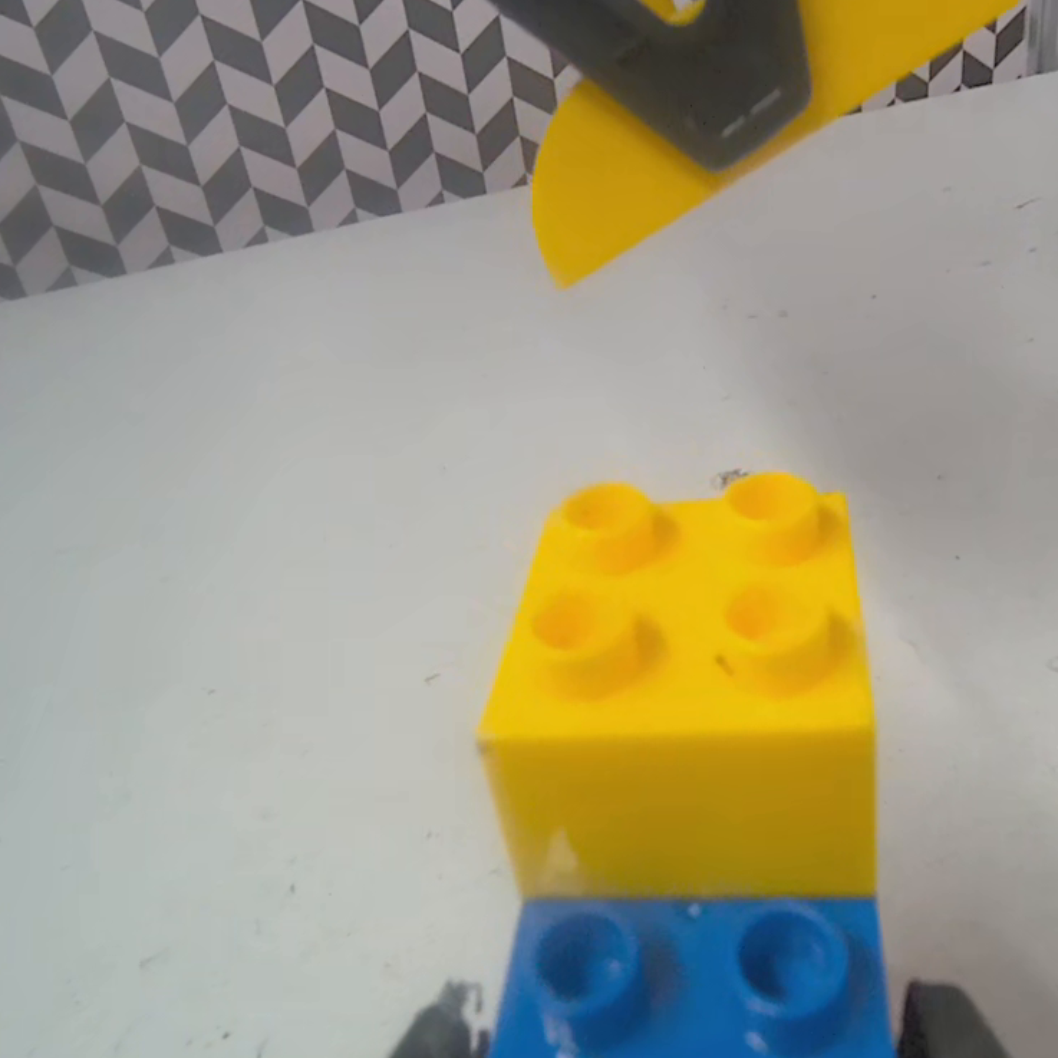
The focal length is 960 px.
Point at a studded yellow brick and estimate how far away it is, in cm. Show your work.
Pixel: (678, 718)
Opposite edges: (493, 688), (869, 683)
Size in pixels = sqrt((869 - 493)**2 + (688 - 683)**2) = 376 px
Physical size ~ 3.0 cm
Distance = focal length * physical size / size in pixels = 960 * 3.0 / 376 = 7.7 cm
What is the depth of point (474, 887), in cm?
15.1
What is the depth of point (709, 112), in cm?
11.9
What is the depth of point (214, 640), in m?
0.210
